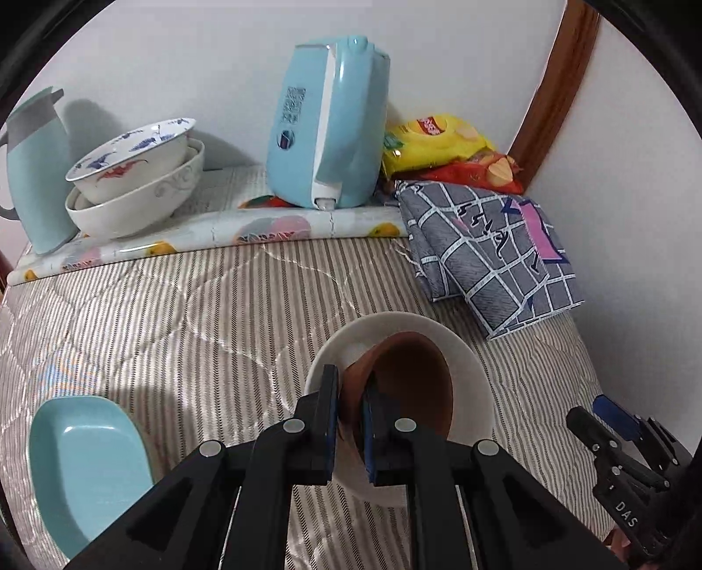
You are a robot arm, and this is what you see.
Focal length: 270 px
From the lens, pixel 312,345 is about 9 inches away.
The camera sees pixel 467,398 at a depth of 6 inches.
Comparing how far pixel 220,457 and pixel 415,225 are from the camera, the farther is pixel 415,225.
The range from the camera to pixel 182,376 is 7 inches.
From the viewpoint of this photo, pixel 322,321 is 9 inches away.
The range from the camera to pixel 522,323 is 11 inches.
